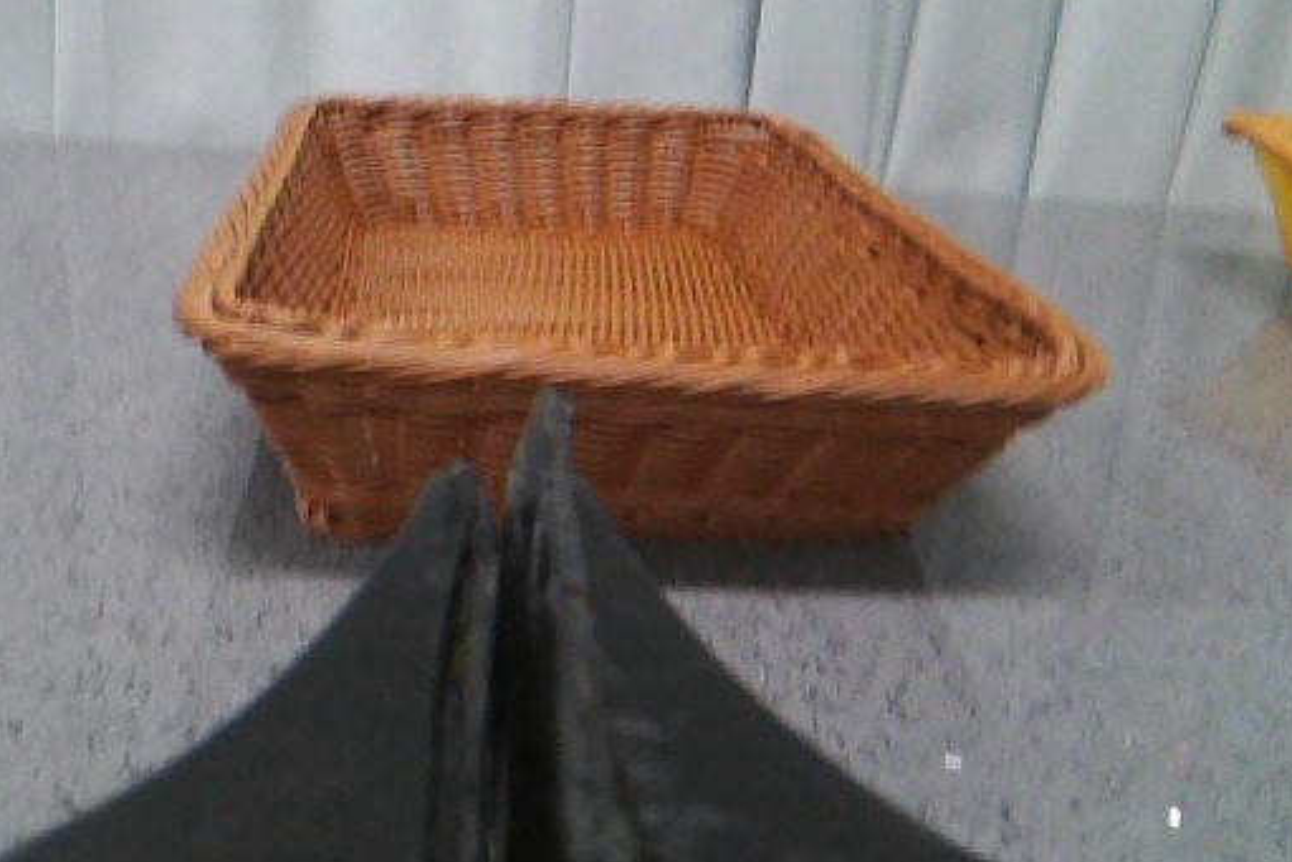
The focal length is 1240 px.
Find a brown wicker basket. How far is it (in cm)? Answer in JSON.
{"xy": [643, 365], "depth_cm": 29.4}
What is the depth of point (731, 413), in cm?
30.3
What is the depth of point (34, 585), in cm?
30.7
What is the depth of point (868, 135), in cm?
79.6
